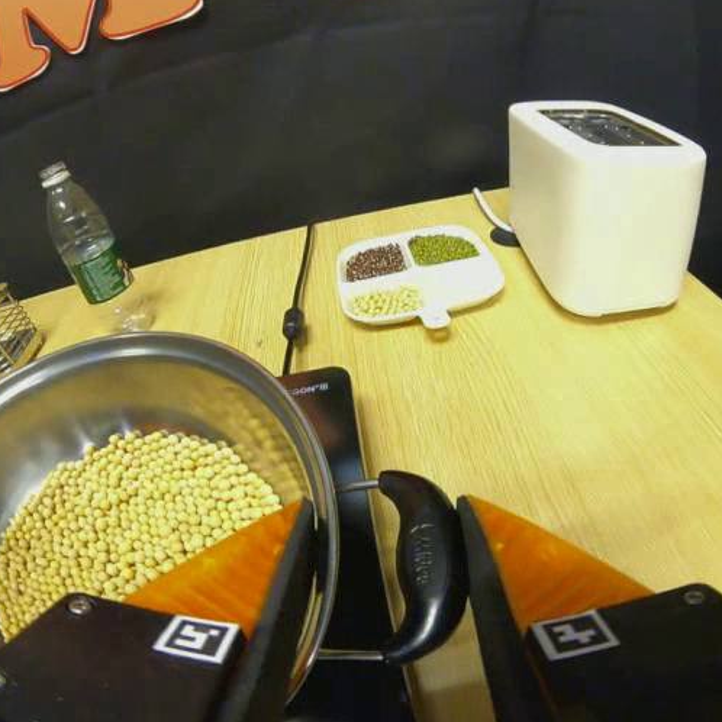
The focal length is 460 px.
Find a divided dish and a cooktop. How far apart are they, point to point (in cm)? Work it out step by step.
Divided dish: pixel (416, 280), depth ≈ 43.5 cm
Cooktop: pixel (326, 403), depth ≈ 28.0 cm
Offset in the image plane ≈ 11.7 cm
Depth offset = 43.5 − 28.0 = 15.5 cm
Straight-line distance = √(offset in the image plane² + depth offset²) = √(11.7² + 15.5²) = 19.4 cm
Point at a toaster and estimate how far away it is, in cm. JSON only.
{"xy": [600, 200], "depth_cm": 28.3}
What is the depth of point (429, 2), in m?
0.502
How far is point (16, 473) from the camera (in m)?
0.211
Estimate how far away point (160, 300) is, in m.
0.545
